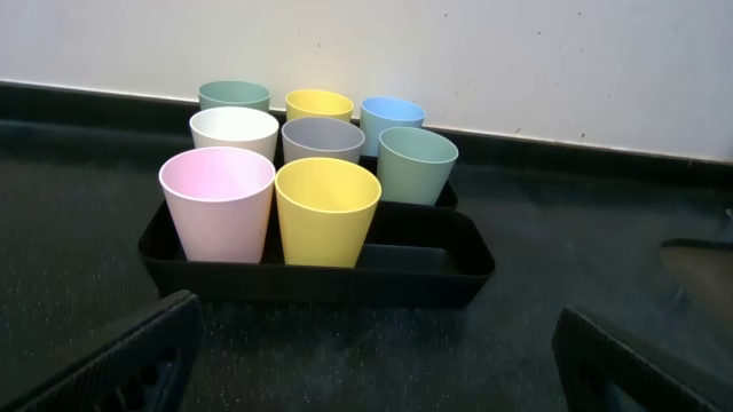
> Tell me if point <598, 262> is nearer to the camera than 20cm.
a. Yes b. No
b. No
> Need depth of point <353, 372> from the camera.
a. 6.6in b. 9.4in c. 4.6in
b. 9.4in
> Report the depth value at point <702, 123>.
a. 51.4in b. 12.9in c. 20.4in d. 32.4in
c. 20.4in
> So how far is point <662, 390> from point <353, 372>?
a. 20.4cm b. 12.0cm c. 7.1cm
a. 20.4cm
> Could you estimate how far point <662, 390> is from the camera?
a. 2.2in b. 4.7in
a. 2.2in
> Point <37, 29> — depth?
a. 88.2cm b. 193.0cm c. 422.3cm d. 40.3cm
d. 40.3cm
